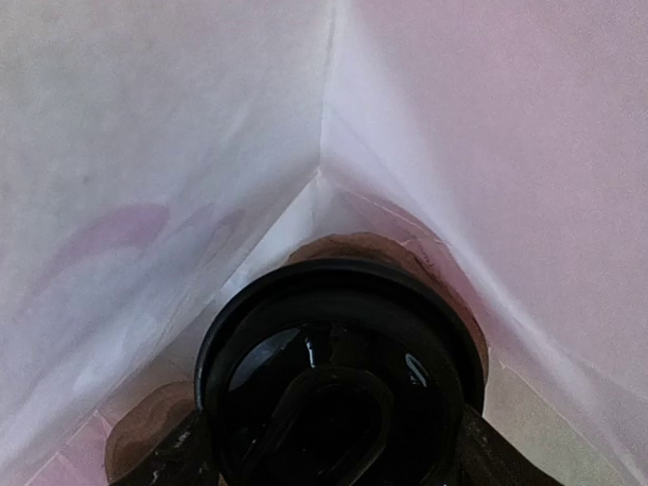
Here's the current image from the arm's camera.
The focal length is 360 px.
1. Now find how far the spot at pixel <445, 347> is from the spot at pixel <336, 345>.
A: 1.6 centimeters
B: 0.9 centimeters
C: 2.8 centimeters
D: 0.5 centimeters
C
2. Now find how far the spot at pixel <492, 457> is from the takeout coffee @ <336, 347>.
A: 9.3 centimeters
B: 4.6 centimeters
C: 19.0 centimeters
B
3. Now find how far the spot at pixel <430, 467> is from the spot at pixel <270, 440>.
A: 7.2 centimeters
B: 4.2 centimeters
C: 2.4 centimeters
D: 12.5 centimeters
B
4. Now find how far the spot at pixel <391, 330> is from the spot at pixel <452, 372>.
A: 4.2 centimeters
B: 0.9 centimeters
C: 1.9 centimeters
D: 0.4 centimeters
C
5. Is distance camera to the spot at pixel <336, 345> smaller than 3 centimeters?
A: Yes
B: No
B
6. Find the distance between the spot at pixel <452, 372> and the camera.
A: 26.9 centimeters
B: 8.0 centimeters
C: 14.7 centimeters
B
